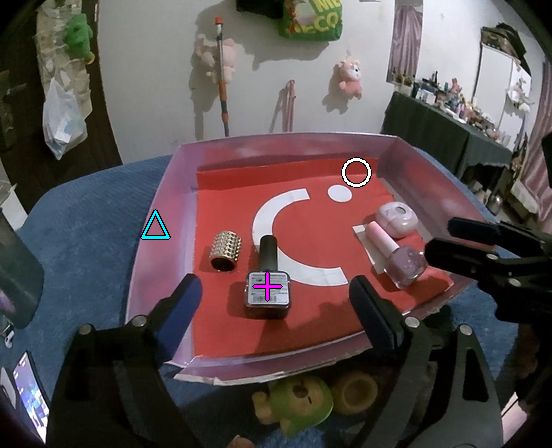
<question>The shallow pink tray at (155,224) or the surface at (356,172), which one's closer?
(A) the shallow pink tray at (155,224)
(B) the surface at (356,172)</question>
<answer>A</answer>
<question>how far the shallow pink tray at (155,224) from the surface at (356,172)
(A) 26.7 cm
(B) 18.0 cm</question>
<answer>A</answer>
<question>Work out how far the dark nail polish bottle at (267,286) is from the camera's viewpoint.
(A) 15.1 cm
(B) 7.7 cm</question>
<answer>A</answer>
